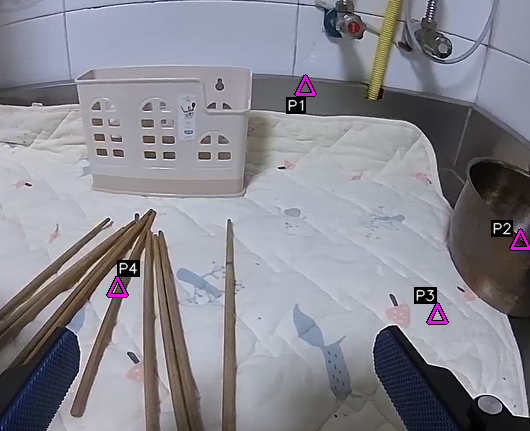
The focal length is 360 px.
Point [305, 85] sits 495 millimeters from the camera.
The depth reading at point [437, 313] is 303 millimeters.
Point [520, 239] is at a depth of 265 millimeters.
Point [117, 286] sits 292 millimeters from the camera.
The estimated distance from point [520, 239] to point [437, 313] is 104 millimeters.
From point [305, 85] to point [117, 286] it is 370 millimeters.
